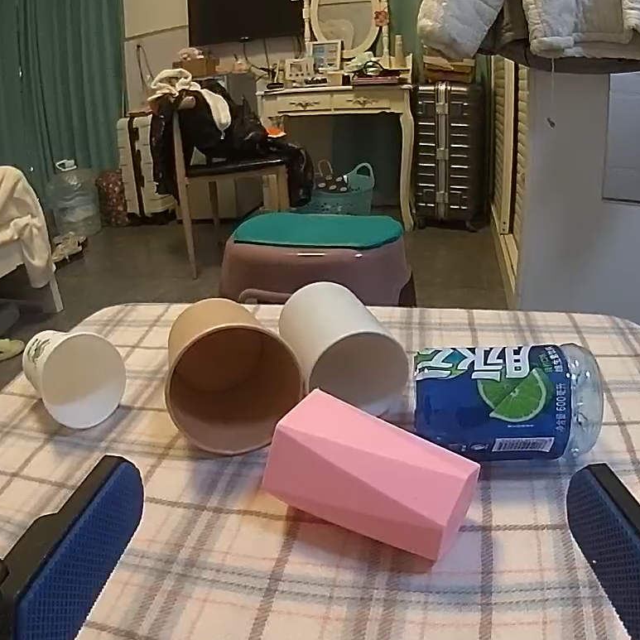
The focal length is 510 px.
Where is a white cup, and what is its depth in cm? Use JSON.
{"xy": [350, 358], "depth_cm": 32.2}
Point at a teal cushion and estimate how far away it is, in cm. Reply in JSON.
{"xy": [272, 228], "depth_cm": 92.7}
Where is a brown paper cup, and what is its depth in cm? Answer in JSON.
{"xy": [231, 381], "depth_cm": 36.8}
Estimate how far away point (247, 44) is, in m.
2.572
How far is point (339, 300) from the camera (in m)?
0.365
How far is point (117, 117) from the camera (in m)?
2.960
